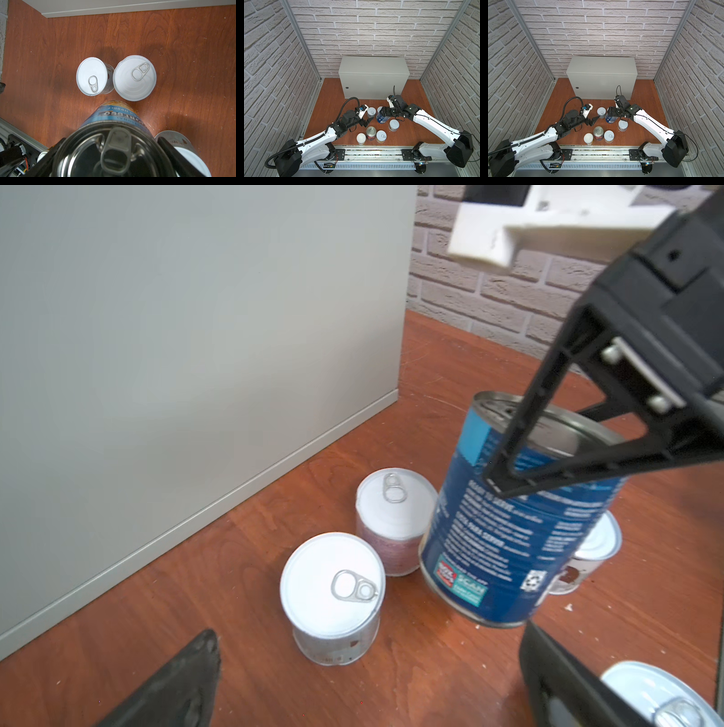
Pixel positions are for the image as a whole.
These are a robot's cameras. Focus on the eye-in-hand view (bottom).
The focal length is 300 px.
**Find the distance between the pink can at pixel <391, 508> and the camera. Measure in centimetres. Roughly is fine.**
Looks like 27 centimetres.

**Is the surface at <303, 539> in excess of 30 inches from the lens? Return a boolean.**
false

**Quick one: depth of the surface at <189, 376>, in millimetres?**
About 243 millimetres from the camera.

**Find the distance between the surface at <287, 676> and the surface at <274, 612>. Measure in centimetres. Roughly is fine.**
They're about 5 centimetres apart.

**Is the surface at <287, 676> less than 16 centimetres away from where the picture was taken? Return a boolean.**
false

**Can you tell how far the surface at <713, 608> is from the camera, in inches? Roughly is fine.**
Estimated at 10 inches.

